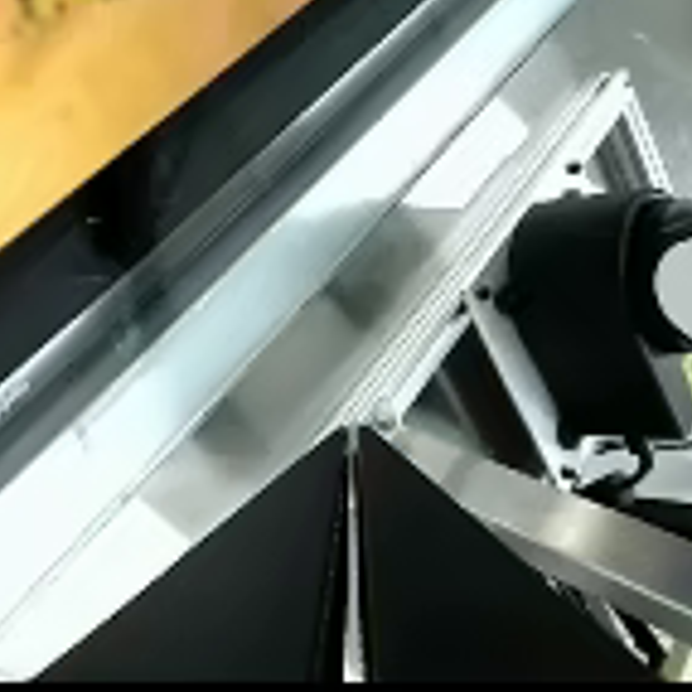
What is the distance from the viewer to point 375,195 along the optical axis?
601 mm

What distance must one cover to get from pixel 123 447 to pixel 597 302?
0.267m

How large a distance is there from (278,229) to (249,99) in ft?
0.214

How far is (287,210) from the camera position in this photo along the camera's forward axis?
22.06 inches

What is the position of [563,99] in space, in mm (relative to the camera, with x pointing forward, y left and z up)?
(746, -141, 160)

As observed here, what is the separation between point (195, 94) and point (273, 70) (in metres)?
0.053

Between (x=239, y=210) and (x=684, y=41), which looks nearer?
(x=239, y=210)

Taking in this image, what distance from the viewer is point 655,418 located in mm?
632

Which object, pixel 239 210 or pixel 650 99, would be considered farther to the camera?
pixel 650 99

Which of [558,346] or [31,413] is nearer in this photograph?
[31,413]

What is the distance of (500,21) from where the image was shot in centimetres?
69.2

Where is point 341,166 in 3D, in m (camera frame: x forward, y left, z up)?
(0.581, 0.002, 0.090)

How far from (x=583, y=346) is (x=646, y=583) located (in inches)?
9.66

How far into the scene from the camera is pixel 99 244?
1.614ft

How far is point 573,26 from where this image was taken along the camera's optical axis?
0.761 meters

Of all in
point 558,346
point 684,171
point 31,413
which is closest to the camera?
point 31,413

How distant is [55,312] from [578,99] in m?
0.413

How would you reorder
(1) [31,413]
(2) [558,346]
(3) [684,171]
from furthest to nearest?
(3) [684,171] → (2) [558,346] → (1) [31,413]

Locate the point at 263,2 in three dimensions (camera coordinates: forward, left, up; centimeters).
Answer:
(56.7, 4.1, 17.0)

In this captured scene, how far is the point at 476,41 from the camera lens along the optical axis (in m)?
0.672

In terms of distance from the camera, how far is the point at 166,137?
20.46 inches

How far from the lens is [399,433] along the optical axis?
571mm

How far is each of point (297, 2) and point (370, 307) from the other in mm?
160
